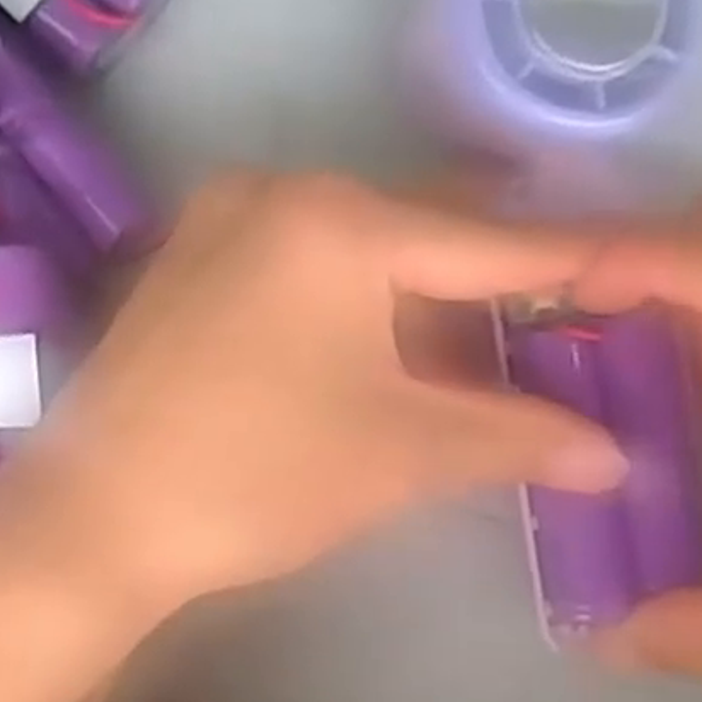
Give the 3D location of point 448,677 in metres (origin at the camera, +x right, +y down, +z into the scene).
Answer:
(0.023, 0.078, 0.283)

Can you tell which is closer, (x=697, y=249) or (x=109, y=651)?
(x=109, y=651)

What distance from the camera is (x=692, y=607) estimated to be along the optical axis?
0.254m

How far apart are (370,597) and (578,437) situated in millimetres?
66

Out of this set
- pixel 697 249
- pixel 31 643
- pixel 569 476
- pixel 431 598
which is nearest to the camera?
pixel 31 643

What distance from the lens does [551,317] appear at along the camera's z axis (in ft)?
0.870

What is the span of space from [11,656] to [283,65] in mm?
166

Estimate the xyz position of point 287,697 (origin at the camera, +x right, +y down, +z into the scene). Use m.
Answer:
(-0.015, 0.082, 0.274)

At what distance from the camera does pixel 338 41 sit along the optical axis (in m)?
0.303

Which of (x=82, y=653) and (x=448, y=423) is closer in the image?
(x=82, y=653)

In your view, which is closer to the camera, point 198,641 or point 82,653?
point 82,653

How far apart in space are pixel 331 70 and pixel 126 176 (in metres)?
0.060

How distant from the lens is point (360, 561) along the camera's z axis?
0.281 m

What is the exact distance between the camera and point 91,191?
28.0cm

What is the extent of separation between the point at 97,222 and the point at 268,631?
10.6 centimetres

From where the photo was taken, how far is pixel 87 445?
0.703ft

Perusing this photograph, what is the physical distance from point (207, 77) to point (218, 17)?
0.017m

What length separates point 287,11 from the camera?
30.4 centimetres

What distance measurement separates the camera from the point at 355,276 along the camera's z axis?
218 millimetres

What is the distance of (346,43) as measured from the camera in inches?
11.93

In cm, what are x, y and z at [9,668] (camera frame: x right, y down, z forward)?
(-6.1, 5.7, 20.5)

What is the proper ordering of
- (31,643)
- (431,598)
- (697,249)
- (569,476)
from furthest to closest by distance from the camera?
(431,598) > (569,476) > (697,249) > (31,643)
